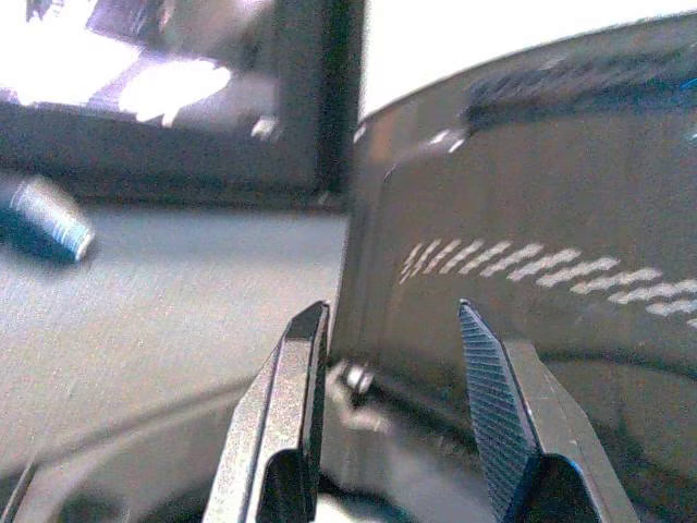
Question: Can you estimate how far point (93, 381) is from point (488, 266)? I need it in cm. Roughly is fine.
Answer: 44 centimetres

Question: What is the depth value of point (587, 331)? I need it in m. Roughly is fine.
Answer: 0.27 metres

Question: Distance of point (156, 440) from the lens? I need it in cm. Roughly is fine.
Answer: 33 centimetres

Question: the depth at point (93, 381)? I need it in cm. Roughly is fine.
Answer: 49 centimetres

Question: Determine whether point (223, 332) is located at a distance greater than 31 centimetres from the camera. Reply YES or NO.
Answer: YES

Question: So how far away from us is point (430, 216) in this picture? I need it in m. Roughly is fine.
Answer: 0.37 metres

